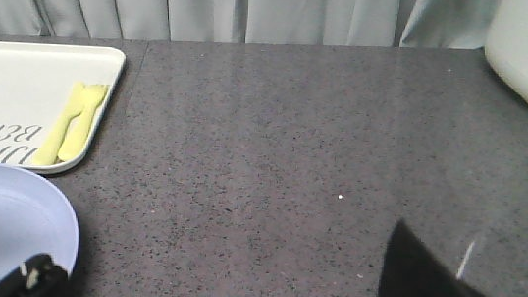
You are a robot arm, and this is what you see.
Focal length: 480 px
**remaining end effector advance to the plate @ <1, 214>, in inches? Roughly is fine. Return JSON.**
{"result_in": 11}

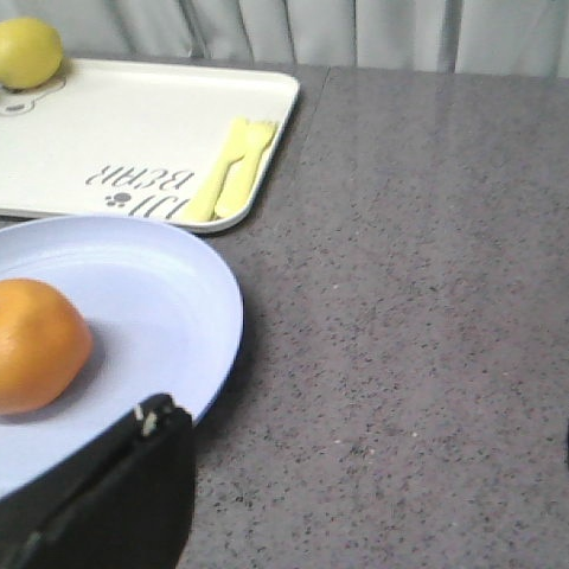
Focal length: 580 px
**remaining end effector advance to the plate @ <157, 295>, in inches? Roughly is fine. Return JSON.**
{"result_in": 10}

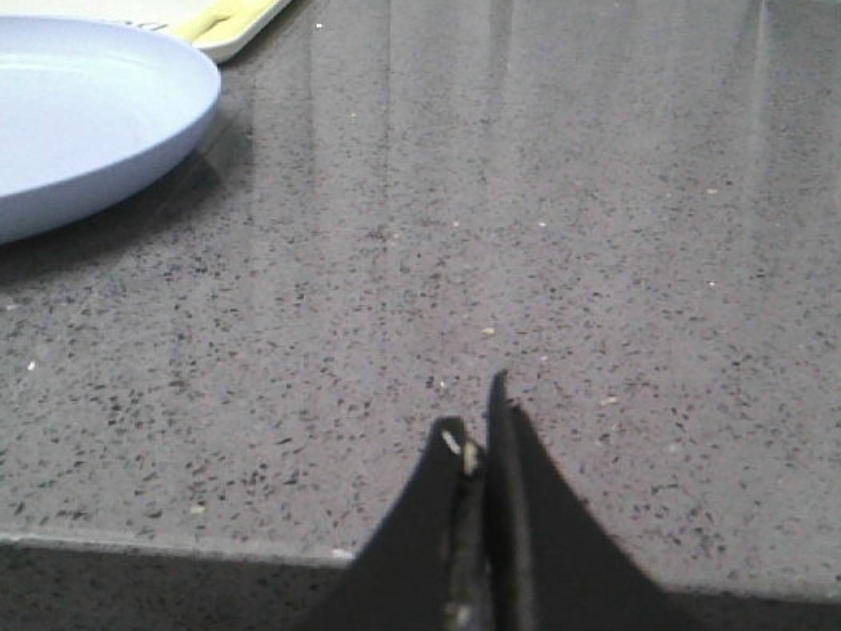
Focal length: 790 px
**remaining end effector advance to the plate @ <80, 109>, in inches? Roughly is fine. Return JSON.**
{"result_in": 11}

